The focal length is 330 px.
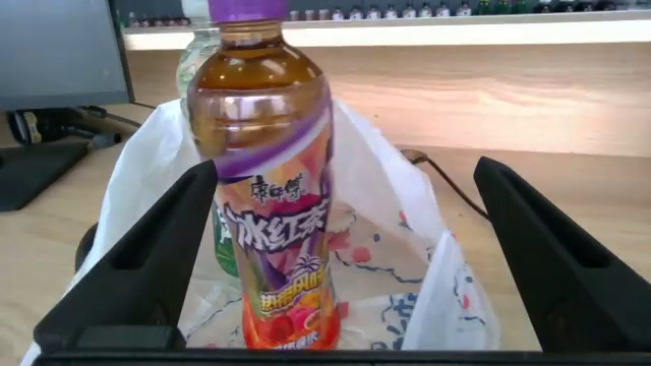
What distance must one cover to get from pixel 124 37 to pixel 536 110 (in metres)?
0.530

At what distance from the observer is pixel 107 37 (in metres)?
0.375

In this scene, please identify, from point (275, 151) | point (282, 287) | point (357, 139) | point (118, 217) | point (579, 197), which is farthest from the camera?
point (579, 197)

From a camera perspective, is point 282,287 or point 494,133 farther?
point 494,133

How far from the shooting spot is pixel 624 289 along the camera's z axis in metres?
0.070

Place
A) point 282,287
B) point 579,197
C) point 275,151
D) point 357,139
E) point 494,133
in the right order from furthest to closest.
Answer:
point 494,133, point 579,197, point 357,139, point 282,287, point 275,151

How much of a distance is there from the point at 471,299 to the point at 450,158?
0.896 feet

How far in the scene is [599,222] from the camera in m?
0.327

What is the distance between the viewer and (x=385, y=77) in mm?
453

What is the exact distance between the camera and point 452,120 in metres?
0.464

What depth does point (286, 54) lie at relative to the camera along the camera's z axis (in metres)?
0.120

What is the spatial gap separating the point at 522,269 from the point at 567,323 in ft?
0.068

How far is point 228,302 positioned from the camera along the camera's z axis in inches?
9.85

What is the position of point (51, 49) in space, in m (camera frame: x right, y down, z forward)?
(-0.311, -0.151, 0.376)

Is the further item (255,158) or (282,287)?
(282,287)

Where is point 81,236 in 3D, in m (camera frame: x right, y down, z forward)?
(-0.250, 0.056, 0.340)

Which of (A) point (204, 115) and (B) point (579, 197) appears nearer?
(A) point (204, 115)

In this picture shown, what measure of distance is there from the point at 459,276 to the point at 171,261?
0.193 m

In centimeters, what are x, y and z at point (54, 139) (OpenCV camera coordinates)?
(-45.5, -7.1, 55.6)

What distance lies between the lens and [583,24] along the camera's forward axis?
0.986 feet

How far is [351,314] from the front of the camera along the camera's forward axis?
239mm

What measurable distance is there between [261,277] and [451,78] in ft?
1.281

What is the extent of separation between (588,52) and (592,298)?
45.1 centimetres
